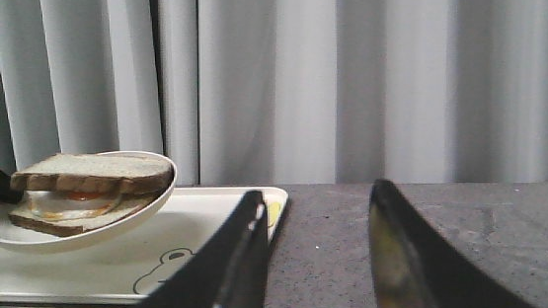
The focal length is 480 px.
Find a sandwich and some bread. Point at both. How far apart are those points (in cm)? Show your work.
Sandwich: pixel (77, 193), depth ≈ 54.1 cm
Bread: pixel (64, 173), depth ≈ 53.2 cm
Offset across the image ≈ 2.6 cm
Depth offset = 54.1 - 53.2 = 0.9 cm
Distance = √(offset across the image² + depth offset²) = √(2.6² + 0.9²) = 2.8 cm
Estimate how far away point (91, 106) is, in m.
0.811
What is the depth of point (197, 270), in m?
0.078
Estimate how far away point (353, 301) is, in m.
0.462
